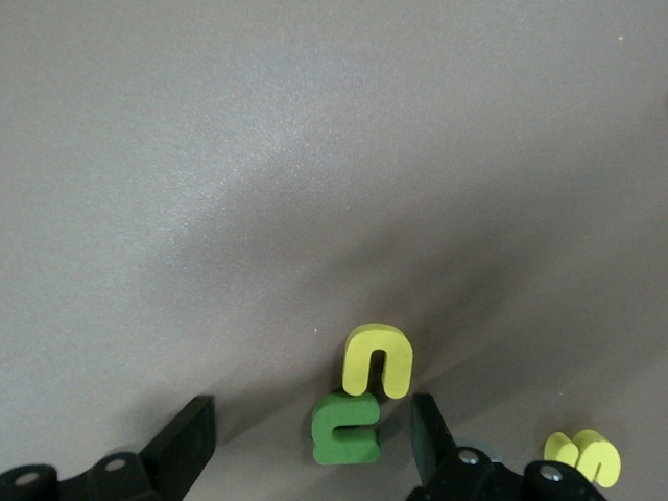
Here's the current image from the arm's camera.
Need depth of point (x=261, y=443) from the camera. Answer in cm. Digits only.
14.6
is point (x=193, y=310) further away than 9 cm from cam
yes
does the camera sit more than 6 cm from point (x=110, y=166)
yes
Estimate the true distance between point (x=261, y=443) and point (x=110, y=166). Answer in cm. Digits only.
11.0
What depth would a depth sensor at the camera report for point (x=342, y=335) in cm? Digits only.
14.4
Point (x=562, y=361) — depth in cm? Digits only.
14.8
Can you tell how far point (x=70, y=450) is from the camera in cm? Digits only.
14.3
